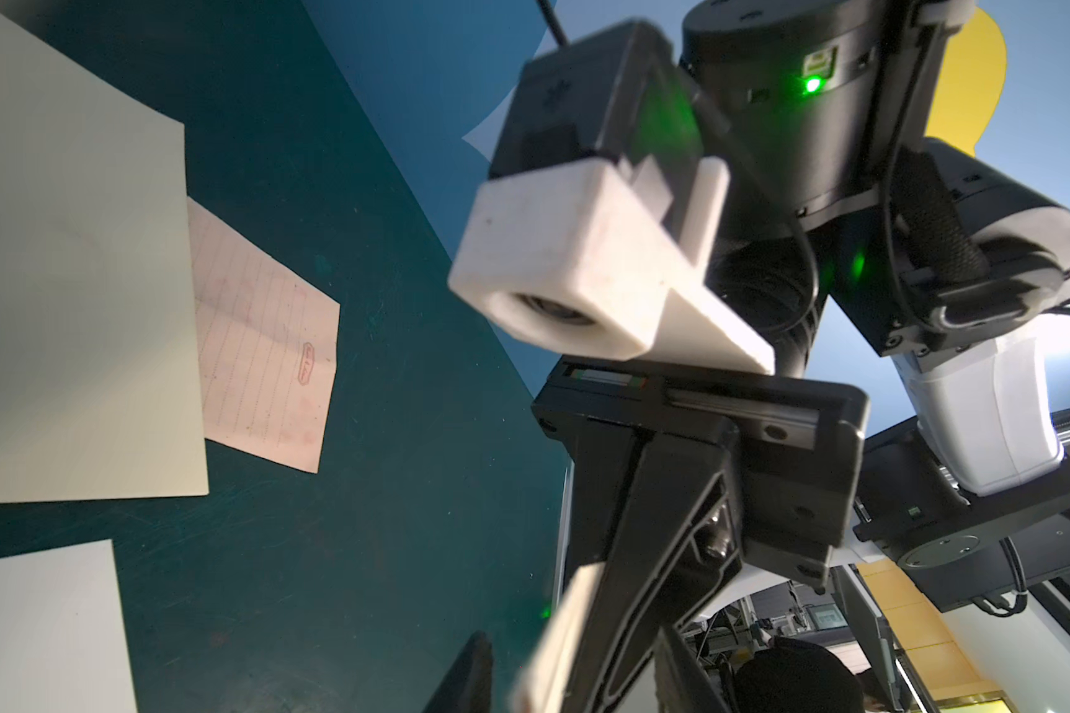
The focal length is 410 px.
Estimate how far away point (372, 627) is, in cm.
26.3
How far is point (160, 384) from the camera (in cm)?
20.1
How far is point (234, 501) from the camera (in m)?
0.213
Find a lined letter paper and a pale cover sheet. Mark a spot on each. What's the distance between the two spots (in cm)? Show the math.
Lined letter paper: pixel (264, 356), depth ≈ 25.5 cm
Pale cover sheet: pixel (84, 286), depth ≈ 18.7 cm
Gap in the image plane ≈ 3.9 cm
Depth gap = 25.5 - 18.7 = 6.8 cm
Distance = sqrt(gap in the image plane^2 + depth gap^2) = sqrt(3.9^2 + 6.8^2) = 7.8 cm
